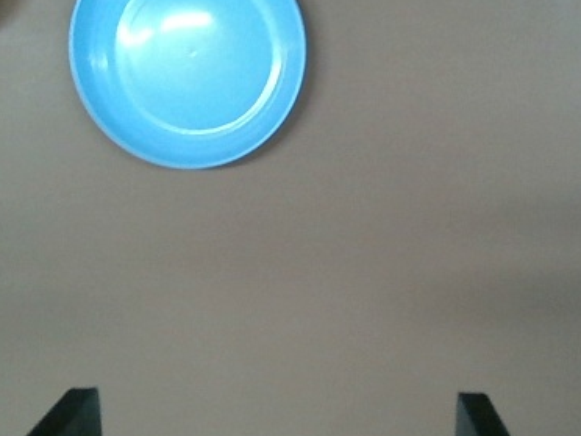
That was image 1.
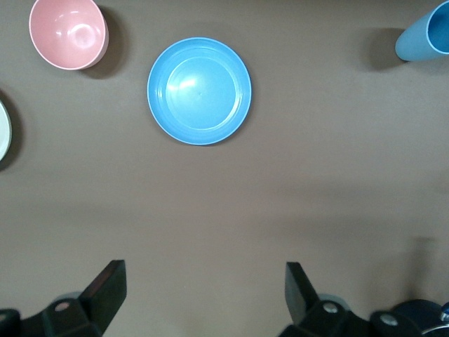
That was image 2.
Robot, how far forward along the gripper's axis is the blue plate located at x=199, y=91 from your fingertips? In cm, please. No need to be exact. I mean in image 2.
39cm

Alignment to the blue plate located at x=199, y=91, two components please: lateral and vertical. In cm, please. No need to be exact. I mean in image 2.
Left by 4cm and up by 17cm

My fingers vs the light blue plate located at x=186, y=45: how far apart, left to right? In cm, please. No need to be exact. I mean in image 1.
Left by 10cm

